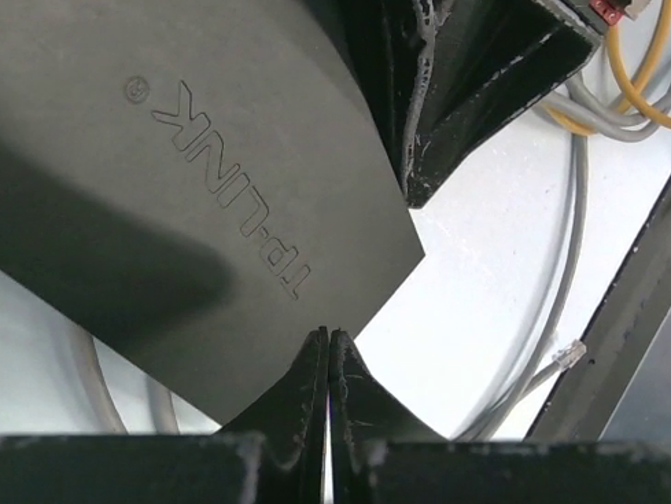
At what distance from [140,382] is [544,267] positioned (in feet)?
0.810

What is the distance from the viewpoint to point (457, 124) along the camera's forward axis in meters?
0.186

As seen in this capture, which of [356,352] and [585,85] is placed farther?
[585,85]

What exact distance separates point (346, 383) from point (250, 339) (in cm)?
7.0

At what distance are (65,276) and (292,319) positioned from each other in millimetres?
73

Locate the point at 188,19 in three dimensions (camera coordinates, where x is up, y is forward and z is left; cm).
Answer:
(5.4, 12.8, 3.4)

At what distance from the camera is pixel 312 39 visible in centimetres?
15.3

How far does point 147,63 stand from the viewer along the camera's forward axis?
0.409 ft

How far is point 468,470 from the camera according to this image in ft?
0.107

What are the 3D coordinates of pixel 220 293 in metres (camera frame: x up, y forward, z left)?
(-0.012, 0.156, 0.034)

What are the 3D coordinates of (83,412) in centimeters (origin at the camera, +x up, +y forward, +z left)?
(-5.3, 17.5, 8.4)

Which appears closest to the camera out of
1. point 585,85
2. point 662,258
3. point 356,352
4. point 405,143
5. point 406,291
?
point 356,352

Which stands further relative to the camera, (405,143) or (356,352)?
(405,143)

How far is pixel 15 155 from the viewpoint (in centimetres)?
11.2

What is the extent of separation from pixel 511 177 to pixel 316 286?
153 millimetres

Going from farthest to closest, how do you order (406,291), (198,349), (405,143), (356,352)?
(406,291), (405,143), (198,349), (356,352)

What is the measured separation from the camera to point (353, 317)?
0.644 ft

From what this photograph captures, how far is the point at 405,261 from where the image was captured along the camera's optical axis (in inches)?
8.18

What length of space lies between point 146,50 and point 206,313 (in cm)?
7.1

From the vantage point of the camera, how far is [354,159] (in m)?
0.177

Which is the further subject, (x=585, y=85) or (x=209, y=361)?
(x=585, y=85)

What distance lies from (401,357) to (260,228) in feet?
0.452

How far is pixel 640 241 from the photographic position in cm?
41.0
